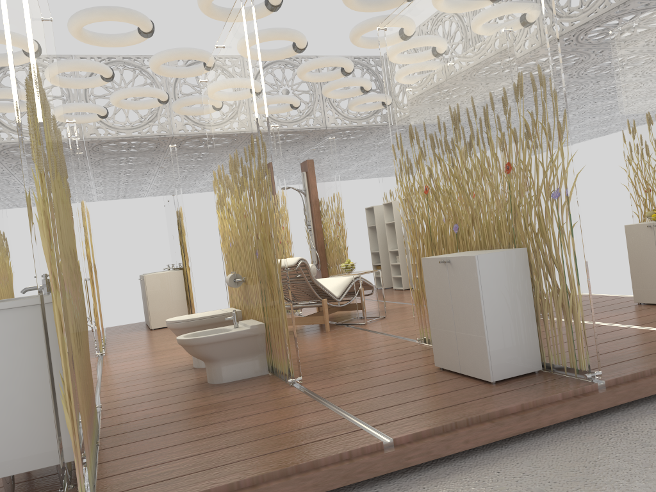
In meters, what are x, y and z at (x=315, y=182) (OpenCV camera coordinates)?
(-0.22, -1.09, 9.84)

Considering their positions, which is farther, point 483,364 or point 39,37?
point 483,364

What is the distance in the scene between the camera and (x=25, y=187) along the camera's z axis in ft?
6.67

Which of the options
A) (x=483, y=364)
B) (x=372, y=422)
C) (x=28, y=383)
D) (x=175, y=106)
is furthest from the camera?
(x=175, y=106)

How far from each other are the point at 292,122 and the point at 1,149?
4.22m

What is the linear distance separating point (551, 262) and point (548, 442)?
3.18 ft

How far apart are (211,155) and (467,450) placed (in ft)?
11.8

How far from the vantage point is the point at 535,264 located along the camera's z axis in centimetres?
325

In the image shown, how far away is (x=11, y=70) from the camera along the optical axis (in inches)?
80.1

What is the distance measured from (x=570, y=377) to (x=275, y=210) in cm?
205

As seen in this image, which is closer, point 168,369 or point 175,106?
point 168,369

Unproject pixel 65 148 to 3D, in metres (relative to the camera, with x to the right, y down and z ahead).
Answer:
(-1.55, -0.57, 3.34)

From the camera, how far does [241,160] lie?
422cm

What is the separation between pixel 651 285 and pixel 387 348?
8.01 ft

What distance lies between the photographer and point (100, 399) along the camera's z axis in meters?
4.06

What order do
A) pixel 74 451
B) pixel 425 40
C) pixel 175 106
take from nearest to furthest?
pixel 74 451, pixel 425 40, pixel 175 106

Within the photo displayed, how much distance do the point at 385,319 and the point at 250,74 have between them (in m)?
3.34

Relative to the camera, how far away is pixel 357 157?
12.9 meters

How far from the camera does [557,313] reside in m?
3.13

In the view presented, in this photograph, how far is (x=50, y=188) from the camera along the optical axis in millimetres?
2063

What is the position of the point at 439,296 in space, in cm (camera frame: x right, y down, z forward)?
(70, 32, 356)

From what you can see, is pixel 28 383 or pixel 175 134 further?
pixel 175 134

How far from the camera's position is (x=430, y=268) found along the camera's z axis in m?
3.61
